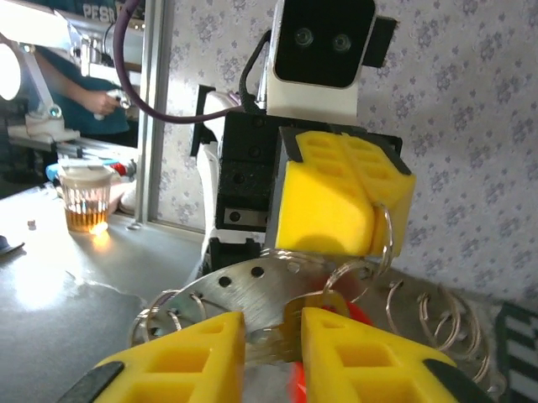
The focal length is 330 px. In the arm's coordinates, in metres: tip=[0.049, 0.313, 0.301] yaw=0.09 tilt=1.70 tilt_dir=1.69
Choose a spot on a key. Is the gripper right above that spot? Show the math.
Key: at (271, 344)
Going straight down, the gripper lands at: (271, 334)
Gap right in the image ~ 0.001 m
Gap up in the image ~ 0.005 m, ignoring height (the point only appears below the landing spot because of the viewpoint)
Image right, in the arm's axes = (cos(yaw), sin(yaw)) = (cos(0.09), sin(0.09)) = (0.996, 0.090)
Image up, in the arm's axes = (-sin(yaw), cos(yaw)) = (-0.090, 0.996)
Move = gap right * image right + gap up * image up = 0.001 * (0.996, 0.090) + 0.005 * (-0.090, 0.996) = (0.001, 0.005) m
New position = tip + move = (0.049, 0.313) + (0.001, 0.005) = (0.050, 0.318) m
Distance to move = sqrt(0.001**2 + 0.005**2) = 0.005 m
Lined up (within 0.02 m)? 0.005 < 0.02, so yes
